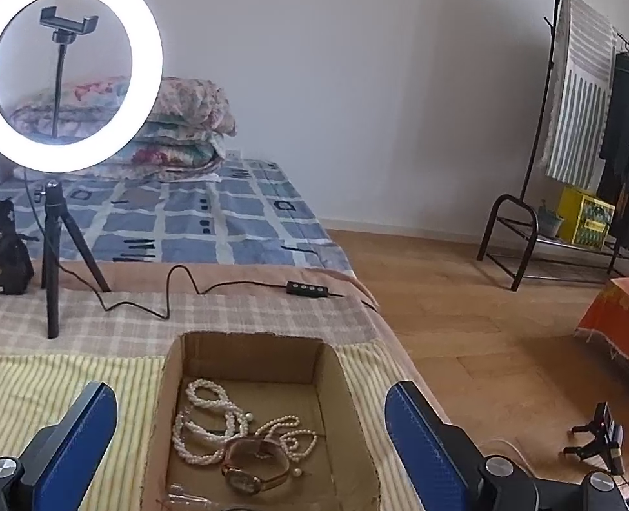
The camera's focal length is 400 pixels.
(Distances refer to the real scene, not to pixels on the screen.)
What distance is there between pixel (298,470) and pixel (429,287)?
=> 1.29 metres
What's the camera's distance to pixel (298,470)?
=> 0.33 metres
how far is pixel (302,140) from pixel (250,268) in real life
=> 1.14 metres
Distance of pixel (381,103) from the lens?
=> 1.70 metres
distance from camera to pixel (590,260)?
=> 2.28 metres
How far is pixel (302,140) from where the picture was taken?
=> 1.70 metres
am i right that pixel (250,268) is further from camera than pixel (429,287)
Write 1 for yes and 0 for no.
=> 0
